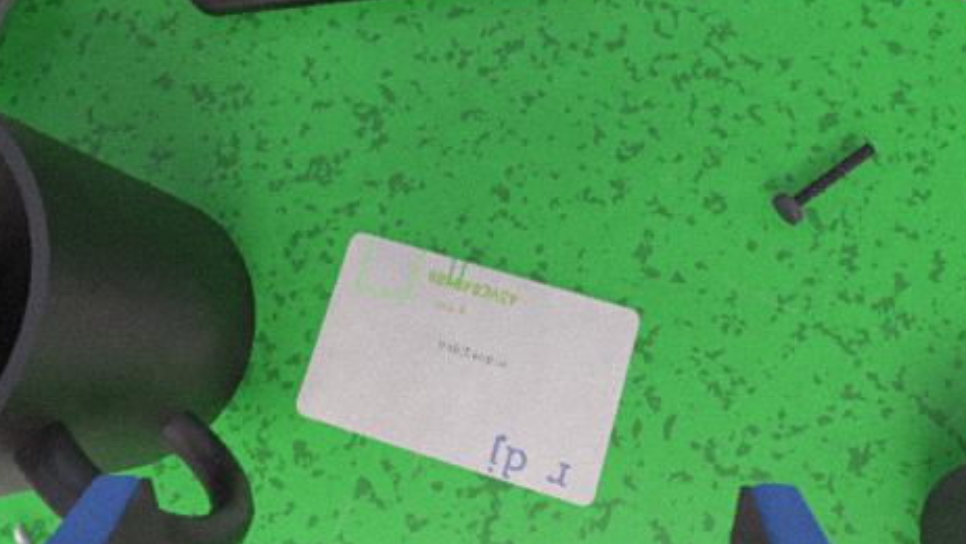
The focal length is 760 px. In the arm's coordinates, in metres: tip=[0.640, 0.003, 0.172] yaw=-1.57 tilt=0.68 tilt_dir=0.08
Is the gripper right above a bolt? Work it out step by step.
Bolt: at (818, 187)
Where the gripper would land if lowered straight down: (486, 459)
Error right in the picture ≈ 0.091 m
Error up in the picture ≈ 0.075 m
Picture right, in the arm's axes = (cos(yaw), sin(yaw)) = (cos(-1.57), sin(-1.57)) = (0.001, -1.000)
Picture up, in the arm's axes = (-sin(yaw), cos(yaw)) = (1.000, 0.001)
Move = error right × picture right + error up × picture up = 0.091 × (0.001, -1.000) + 0.075 × (1.000, 0.001) = (0.075, -0.091) m
Target = tip + move = (0.640, 0.003) + (0.075, -0.091) = (0.715, -0.088) m
Length of the move = √(0.075² + (-0.091)²) = 0.118 m
Lined up (within 0.02 m)? 0.118 ≥ 0.02, so no
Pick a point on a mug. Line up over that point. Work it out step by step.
Mug: at (93, 331)
Where the gripper would land if lowered straight down: (486, 459)
Error right in the picture ≈ -0.068 m
Error up in the picture ≈ 0.029 m
Picture right, in the arm's axes = (cos(yaw), sin(yaw)) = (cos(-1.57), sin(-1.57)) = (0.001, -1.000)
Picture up, in the arm's axes = (-sin(yaw), cos(yaw)) = (1.000, 0.001)
Move = error right × picture right + error up × picture up = -0.068 × (0.001, -1.000) + 0.029 × (1.000, 0.001) = (0.029, 0.068) m
Target = tip + move = (0.640, 0.003) + (0.029, 0.068) = (0.669, 0.071) m
Length of the move = √(0.029² + 0.068²) = 0.074 m
Lined up to begin with (within 0.02 m)? 0.074 ≥ 0.02, so no
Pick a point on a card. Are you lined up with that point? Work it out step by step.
Card: at (471, 367)
Where the gripper would land if lowered straight down: (486, 459)
Error right in the picture ≈ -0.005 m
Error up in the picture ≈ 0.025 m
Picture right, in the arm's axes = (cos(yaw), sin(yaw)) = (cos(-1.57), sin(-1.57)) = (0.001, -1.000)
Picture up, in the arm's axes = (-sin(yaw), cos(yaw)) = (1.000, 0.001)
Move = error right × picture right + error up × picture up = -0.005 × (0.001, -1.000) + 0.025 × (1.000, 0.001) = (0.025, 0.005) m
Target = tip + move = (0.640, 0.003) + (0.025, 0.005) = (0.665, 0.008) m
Length of the move = √(0.025² + 0.005²) = 0.025 m
Lined up (within 0.02 m)? 0.025 ≥ 0.02, so no
